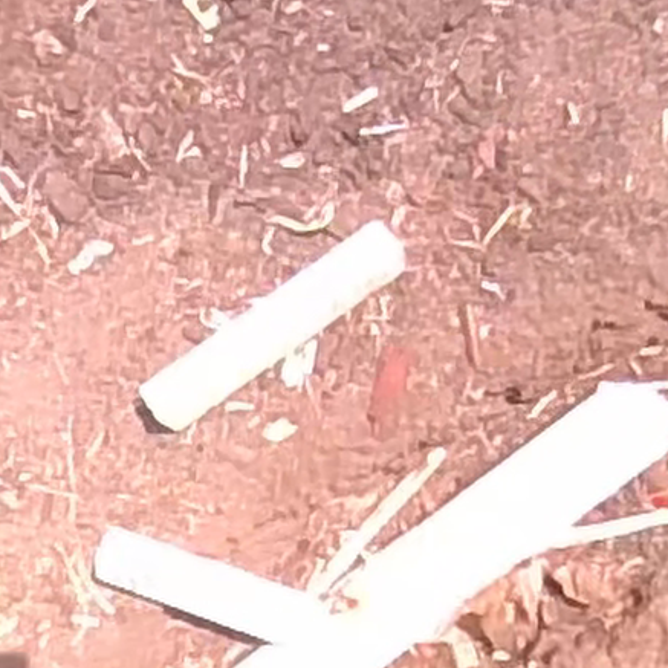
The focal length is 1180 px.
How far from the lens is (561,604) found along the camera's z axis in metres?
1.316

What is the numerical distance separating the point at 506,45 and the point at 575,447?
45.5 centimetres

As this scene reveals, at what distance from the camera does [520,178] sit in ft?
4.043

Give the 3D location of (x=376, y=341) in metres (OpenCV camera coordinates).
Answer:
(0.043, 0.007, 1.234)

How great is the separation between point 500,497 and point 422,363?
0.707 ft

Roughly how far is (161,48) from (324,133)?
0.198 meters

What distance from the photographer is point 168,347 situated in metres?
1.219

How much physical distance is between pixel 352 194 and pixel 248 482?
0.320 metres

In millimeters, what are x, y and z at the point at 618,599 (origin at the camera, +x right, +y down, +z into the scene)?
(299, 280, 1298)

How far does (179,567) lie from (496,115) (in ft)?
1.881

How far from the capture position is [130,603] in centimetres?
124.7

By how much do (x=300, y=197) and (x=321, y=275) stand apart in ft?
0.300

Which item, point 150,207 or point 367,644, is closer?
point 150,207

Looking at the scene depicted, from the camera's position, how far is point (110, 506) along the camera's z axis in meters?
1.222

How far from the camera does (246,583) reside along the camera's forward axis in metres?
1.280

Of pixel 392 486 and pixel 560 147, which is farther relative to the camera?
pixel 392 486

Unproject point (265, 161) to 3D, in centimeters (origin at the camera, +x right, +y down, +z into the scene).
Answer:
(-7.2, -18.2, 123.4)

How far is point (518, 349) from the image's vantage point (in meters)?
1.252

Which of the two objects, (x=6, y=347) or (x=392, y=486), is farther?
(x=392, y=486)

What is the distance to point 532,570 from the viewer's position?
133.7 centimetres

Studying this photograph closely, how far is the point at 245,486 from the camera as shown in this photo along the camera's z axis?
1243 mm
